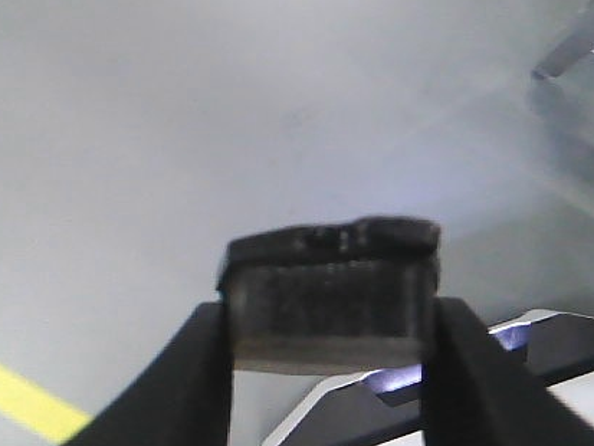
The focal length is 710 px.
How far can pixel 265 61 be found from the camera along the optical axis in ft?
3.53

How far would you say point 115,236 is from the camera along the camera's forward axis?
41.41 inches

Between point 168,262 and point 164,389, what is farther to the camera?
point 168,262

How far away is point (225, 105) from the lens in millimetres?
1070

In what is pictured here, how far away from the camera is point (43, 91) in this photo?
1.06 m

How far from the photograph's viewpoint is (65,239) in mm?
1049

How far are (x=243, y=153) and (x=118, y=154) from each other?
0.18 meters

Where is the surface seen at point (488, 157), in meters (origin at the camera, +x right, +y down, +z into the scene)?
(0.295, -0.101, 1.084)

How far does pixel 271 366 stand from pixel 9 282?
39.33 inches

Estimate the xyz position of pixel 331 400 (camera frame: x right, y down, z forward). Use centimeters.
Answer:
(4.1, 20.9, 85.9)

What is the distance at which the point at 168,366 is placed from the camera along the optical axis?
0.364 feet

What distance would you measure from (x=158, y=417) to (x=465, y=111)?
1.05 m

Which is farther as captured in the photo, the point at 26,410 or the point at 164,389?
the point at 26,410

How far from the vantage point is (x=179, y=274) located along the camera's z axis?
1052mm

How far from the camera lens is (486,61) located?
1091 millimetres

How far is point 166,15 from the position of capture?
3.533 feet

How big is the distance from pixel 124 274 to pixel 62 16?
1.306 ft

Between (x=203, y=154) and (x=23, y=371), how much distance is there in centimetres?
39.2

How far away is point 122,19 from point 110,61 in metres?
0.07

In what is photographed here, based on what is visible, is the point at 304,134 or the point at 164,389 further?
the point at 304,134

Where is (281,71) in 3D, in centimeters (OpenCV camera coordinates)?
(-2.5, -23.2, 107.6)
